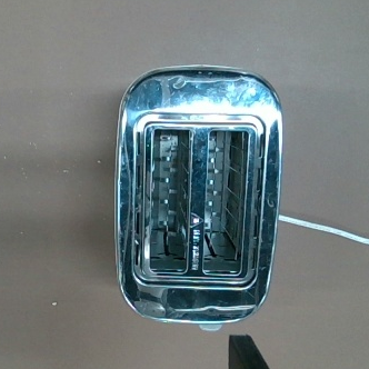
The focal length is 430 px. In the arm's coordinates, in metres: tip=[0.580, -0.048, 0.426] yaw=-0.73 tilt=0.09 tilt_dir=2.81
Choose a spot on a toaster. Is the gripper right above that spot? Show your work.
Toaster: pixel (200, 198)
Where the gripper would land: (139, 210)
Error right in the picture ~ 0.058 m
Error up in the picture ~ 0.012 m
Picture right, in the arm's axes = (cos(yaw), sin(yaw)) = (cos(-0.73), sin(-0.73)) = (0.745, -0.667)
Picture up, in the arm's axes = (-sin(yaw), cos(yaw)) = (0.667, 0.745)
Move = error right * picture right + error up * picture up = 0.058 * (0.745, -0.667) + 0.012 * (0.667, 0.745) = (0.051, -0.030) m
New position = tip + move = (0.580, -0.048) + (0.051, -0.030) = (0.631, -0.078) m
Distance to move = sqrt(0.051**2 + (-0.030)**2) = 0.059 m
Lined up (within 0.02 m)? 0.059 >= 0.02, so no
